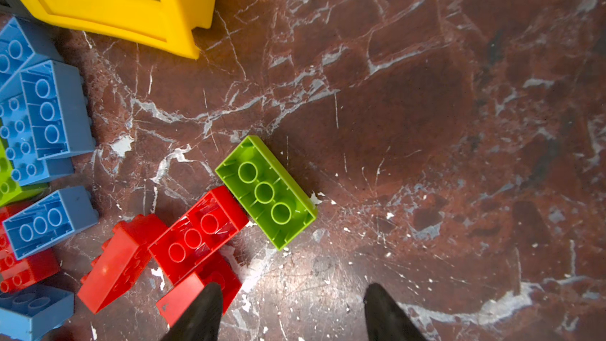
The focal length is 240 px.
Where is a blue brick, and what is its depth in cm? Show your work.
Location: (62, 213)
Edge pixels: (9, 241), (90, 200)
Size in the image = sqrt((90 - 9)^2 + (241 - 200)^2) = 91 px
Actual size: about 7.1 cm
Depth = focal length * actual size / size in the image = 240 * 7.1 / 91 = 18.7 cm
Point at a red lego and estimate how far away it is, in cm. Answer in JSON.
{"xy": [122, 262], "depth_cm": 16.7}
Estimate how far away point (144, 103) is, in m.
0.191
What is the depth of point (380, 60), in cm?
15.7
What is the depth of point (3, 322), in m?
0.191
